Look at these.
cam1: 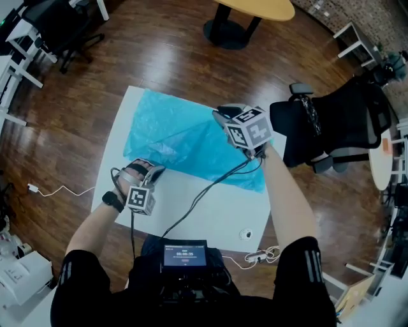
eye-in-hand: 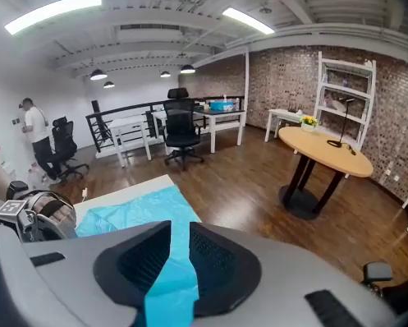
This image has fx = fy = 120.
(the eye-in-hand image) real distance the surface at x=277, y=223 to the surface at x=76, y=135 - 16.9 ft
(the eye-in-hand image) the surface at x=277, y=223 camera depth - 3.7 ft
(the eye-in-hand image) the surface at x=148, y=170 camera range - 6.2 ft
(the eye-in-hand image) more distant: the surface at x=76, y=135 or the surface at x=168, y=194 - The surface at x=76, y=135
